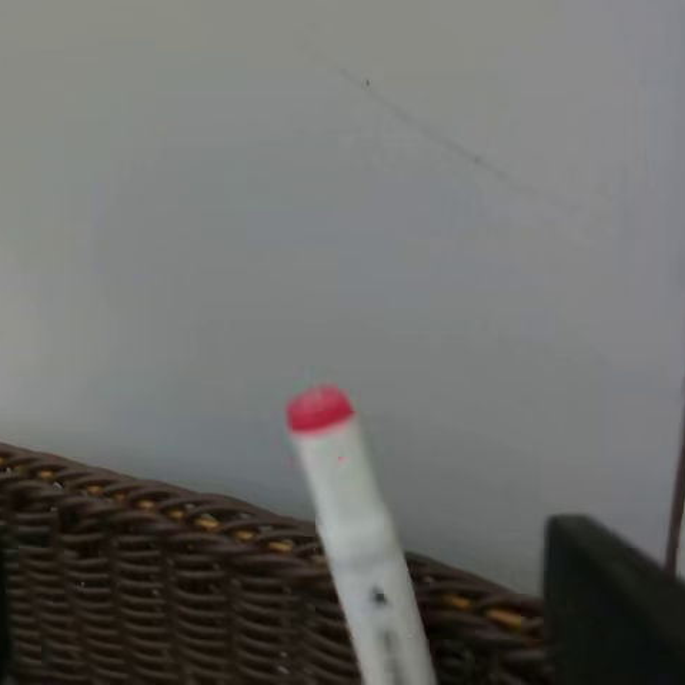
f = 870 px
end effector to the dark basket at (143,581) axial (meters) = 0.16
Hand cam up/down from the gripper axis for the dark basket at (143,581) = down
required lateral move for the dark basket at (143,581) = left
